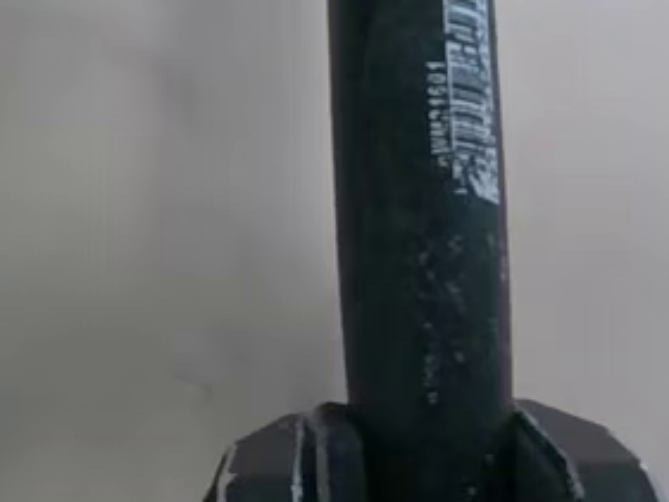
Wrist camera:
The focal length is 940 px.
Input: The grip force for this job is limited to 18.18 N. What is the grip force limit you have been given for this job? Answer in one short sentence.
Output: The grip force limit is 18.18 N.
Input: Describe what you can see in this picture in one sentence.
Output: A dark, rod-like object with a white barcode and some worn white print stands upright between two dark gripper fingers, against a blurry pale background.
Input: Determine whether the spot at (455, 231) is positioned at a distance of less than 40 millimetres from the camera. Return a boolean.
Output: false
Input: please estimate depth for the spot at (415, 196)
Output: 86 millimetres
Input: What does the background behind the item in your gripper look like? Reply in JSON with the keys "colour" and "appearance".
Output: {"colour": "pale grey-beige", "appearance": "plain and blurry"}
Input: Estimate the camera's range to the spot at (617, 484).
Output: 71 millimetres
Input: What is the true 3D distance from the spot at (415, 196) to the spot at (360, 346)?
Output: 14 millimetres
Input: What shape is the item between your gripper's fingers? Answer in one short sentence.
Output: It is long and straight, like a rod or cylinder.
